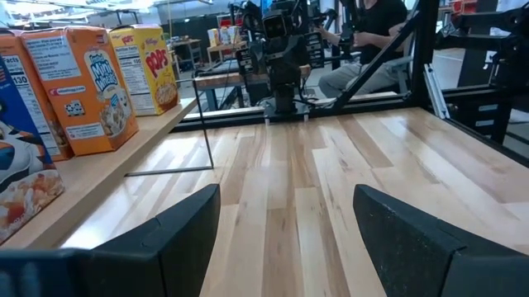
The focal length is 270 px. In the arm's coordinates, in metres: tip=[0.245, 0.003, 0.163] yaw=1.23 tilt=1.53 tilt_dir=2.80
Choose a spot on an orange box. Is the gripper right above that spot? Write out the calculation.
Orange box: pixel (15, 54)
Spot straight below the gripper: below the picture
Gap right in the picture ≈ -0.221 m
Gap up in the picture ≈ 0.153 m
Picture right, in the arm's axes = (cos(yaw), sin(yaw)) = (cos(1.23), sin(1.23)) = (0.334, 0.942)
Picture up, in the arm's axes = (-sin(yaw), cos(yaw)) = (-0.942, 0.334)
Move = gap right × picture right + gap up × picture up = -0.221 × (0.334, 0.942) + 0.153 × (-0.942, 0.334) = (-0.218, -0.157) m
New position = tip + move = (0.245, 0.003) + (-0.218, -0.157) = (0.027, -0.154) m
Distance to move = √((-0.218)² + (-0.157)²) = 0.269 m
Lined up (within 0.02 m)? 0.269 ≥ 0.02, so no
